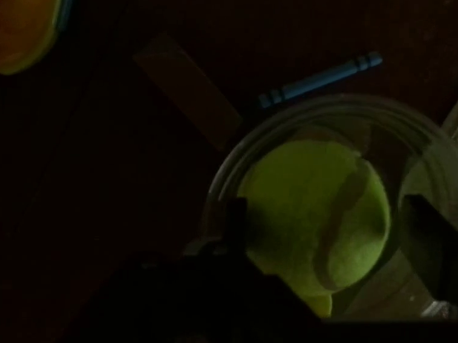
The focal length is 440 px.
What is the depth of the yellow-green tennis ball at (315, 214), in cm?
16.4
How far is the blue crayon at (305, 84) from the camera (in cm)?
25.2
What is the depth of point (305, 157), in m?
0.16
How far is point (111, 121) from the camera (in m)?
0.24
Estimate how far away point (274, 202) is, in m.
0.16
